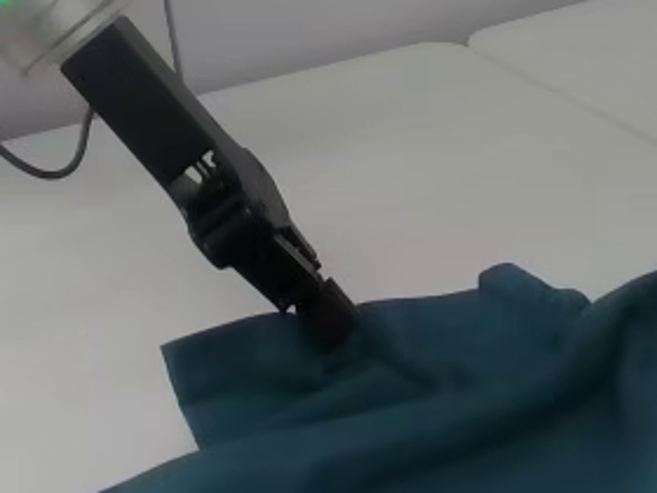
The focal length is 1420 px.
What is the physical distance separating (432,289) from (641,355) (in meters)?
0.119

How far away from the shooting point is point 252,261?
1.807 feet

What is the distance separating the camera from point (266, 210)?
1.780 ft

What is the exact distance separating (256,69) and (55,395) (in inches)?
14.99

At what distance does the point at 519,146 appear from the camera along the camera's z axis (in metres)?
0.752

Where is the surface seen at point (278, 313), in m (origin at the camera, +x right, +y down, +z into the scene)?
(-0.020, 0.027, 0.586)

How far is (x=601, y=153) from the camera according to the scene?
732 millimetres

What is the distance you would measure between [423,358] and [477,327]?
0.030 meters

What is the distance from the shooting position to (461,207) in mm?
695

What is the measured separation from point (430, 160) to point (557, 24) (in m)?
0.229

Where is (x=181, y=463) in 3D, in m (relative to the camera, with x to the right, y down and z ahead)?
(-0.049, 0.073, 0.492)

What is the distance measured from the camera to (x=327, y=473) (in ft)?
1.586

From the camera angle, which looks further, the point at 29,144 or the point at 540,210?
the point at 29,144

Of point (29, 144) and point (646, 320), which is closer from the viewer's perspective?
point (646, 320)

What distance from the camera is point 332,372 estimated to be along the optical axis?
0.561m

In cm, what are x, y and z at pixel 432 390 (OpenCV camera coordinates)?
(3.9, 5.4, 53.8)

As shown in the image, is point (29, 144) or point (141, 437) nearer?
point (141, 437)

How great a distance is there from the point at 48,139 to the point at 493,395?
424mm

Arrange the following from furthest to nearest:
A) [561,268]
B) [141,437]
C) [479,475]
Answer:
[561,268], [141,437], [479,475]

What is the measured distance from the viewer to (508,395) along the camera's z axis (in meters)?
0.510

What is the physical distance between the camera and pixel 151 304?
645mm

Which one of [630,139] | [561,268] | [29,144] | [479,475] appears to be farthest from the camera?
[29,144]

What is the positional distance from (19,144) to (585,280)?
38.3 cm
